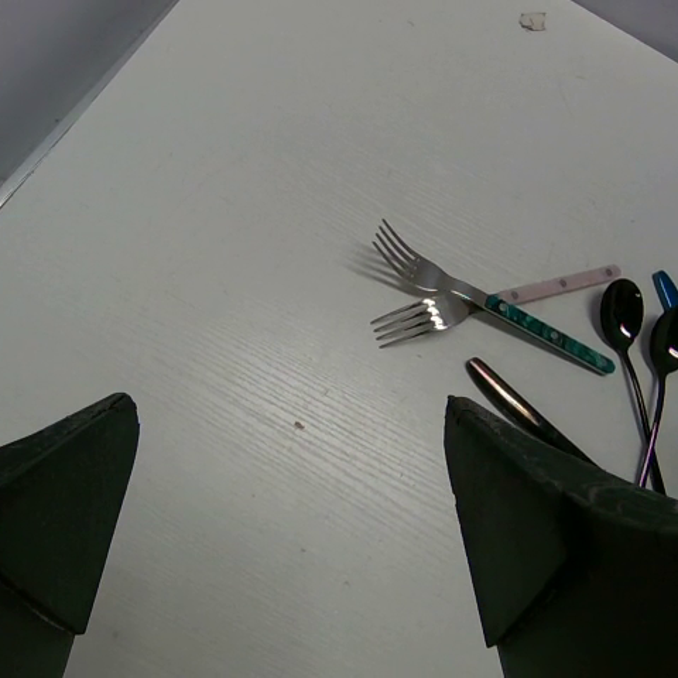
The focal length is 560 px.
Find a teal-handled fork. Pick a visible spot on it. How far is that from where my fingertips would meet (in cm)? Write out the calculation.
Where the fingertips would meet: pixel (288, 406), depth ≈ 14.9 cm
Teal-handled fork: pixel (401, 257), depth ≈ 41.4 cm
Ahead = object depth - fingertip depth = 41.4 - 14.9 = 26.5 cm
Right of the fingertips ≈ 7.5 cm
Down from the fingertips ≈ -8.1 cm
Total distance = sqrt(ahead^2 + right^2 + down^2) = sqrt(26.5^2 + 7.5^2 + (-8.1)^2) = 28.7 cm
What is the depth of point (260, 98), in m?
0.438
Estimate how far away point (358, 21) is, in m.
0.476
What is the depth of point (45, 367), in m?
0.355
